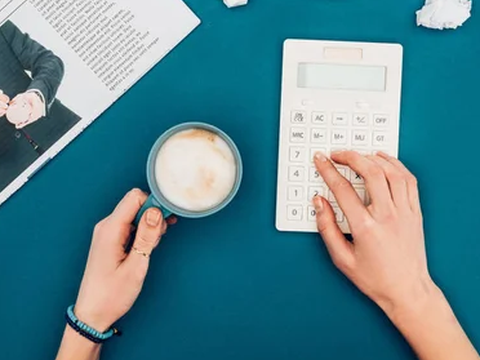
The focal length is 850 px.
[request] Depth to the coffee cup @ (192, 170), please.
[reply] 75.1 cm.
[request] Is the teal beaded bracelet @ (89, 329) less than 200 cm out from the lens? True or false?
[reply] True.
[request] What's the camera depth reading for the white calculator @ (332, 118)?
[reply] 81.5 cm.
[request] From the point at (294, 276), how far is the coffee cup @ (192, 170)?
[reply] 15.7 cm.
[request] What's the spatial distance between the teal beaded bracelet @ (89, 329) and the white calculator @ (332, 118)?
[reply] 30.1 cm.
